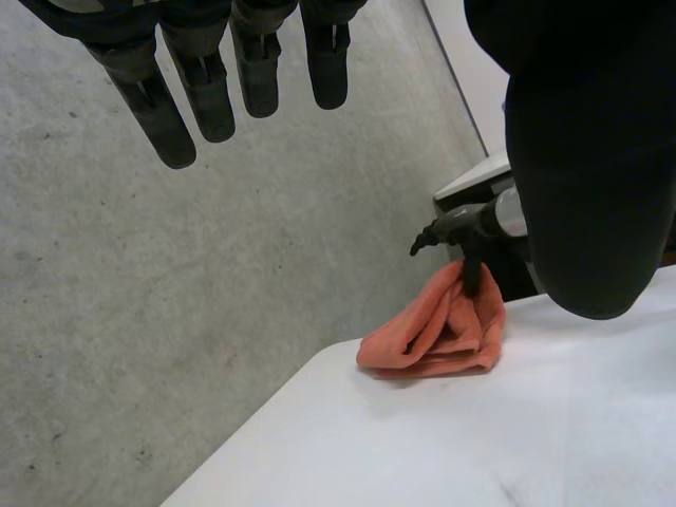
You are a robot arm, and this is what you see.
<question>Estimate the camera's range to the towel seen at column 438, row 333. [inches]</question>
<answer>I'd say 23.1 inches.</answer>
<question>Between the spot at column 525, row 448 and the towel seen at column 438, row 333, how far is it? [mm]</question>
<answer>My estimate is 223 millimetres.</answer>
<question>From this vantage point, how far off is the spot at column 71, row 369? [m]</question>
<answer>The depth is 0.562 metres.</answer>
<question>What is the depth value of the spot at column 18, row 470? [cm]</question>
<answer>It's about 49.2 centimetres away.</answer>
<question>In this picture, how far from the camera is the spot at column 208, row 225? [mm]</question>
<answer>The depth is 812 millimetres.</answer>
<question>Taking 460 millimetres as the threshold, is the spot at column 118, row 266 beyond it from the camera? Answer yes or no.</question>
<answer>Yes</answer>
